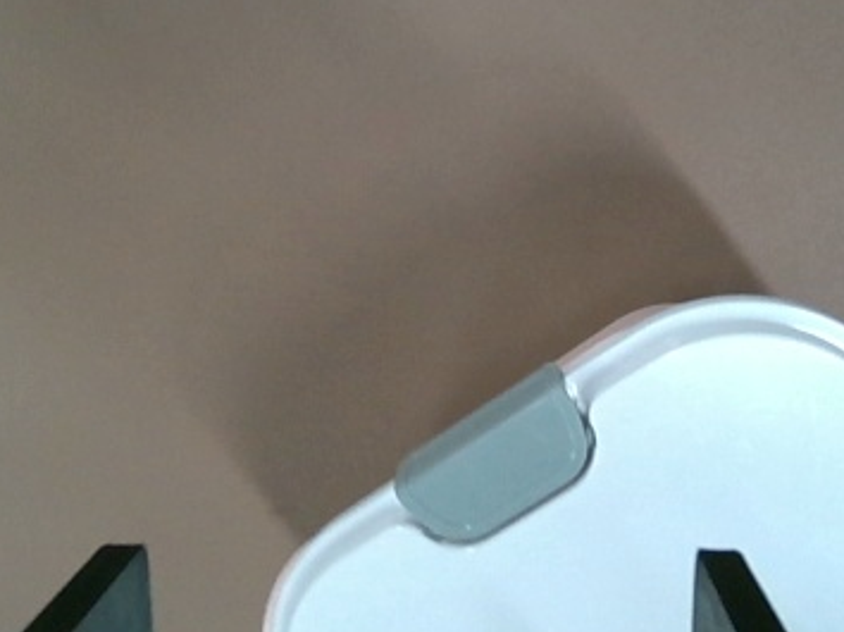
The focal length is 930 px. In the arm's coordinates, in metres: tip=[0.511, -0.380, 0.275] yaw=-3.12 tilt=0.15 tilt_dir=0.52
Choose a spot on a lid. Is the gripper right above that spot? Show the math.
Lid: pixel (785, 480)
Going straight down, the gripper lands at: (533, 288)
Offset right in the image ≈ 0.088 m
Offset up in the image ≈ -0.029 m
Image right, in the arm's axes = (cos(yaw), sin(yaw)) = (cos(-3.12), sin(-3.12)) = (-1.000, -0.022)
Image up, in the arm's axes = (-sin(yaw), cos(yaw)) = (0.022, -1.000)
Move = offset right × image right + offset up × image up = 0.088 × (-1.000, -0.022) + (-0.029) × (0.022, -1.000) = (-0.089, 0.027) m
Goal = tip + move = (0.511, -0.380) + (-0.089, 0.027) = (0.422, -0.353) m
Distance to move = √((-0.089)² + 0.027²) = 0.093 m
Lined up (within 0.02 m)? 0.093 ≥ 0.02, so no
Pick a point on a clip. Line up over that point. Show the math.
Clip: pixel (497, 454)
Going straight down, the gripper lands at: (533, 288)
Offset right in the image ≈ 0.001 m
Offset up in the image ≈ -0.020 m
Image right, in the arm's axes = (cos(yaw), sin(yaw)) = (cos(-3.12), sin(-3.12)) = (-1.000, -0.022)
Image up, in the arm's axes = (-sin(yaw), cos(yaw)) = (0.022, -1.000)
Move = offset right × image right + offset up × image up = 0.001 × (-1.000, -0.022) + (-0.020) × (0.022, -1.000) = (-0.001, 0.020) m
Goal = tip + move = (0.511, -0.380) + (-0.001, 0.020) = (0.510, -0.360) m
Distance to move = √((-0.001)² + 0.020²) = 0.02002 m
Already lined up (within 0.02 m)? 0.02002 ≥ 0.02, so no
